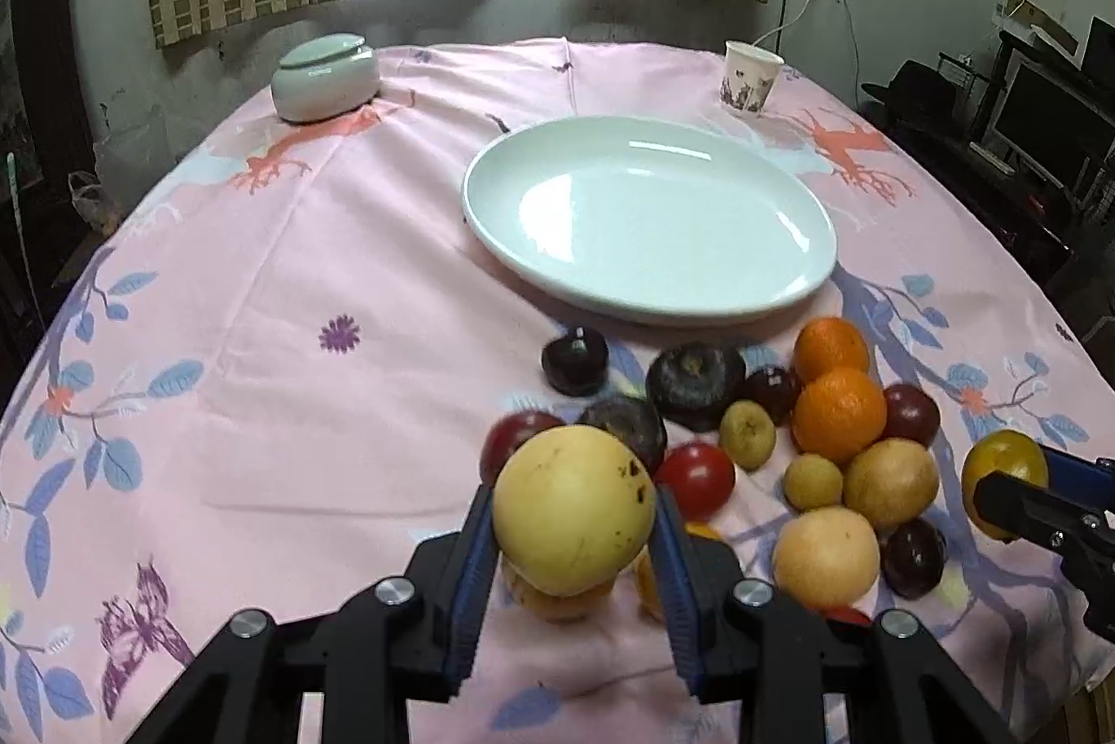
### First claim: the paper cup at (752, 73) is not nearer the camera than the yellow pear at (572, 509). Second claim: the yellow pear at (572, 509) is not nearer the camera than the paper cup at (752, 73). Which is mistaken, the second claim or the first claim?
the second claim

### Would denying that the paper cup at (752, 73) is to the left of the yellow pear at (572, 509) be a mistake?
no

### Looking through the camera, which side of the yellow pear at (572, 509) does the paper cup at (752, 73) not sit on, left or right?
left

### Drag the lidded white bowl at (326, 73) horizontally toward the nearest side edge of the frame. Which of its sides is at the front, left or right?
left

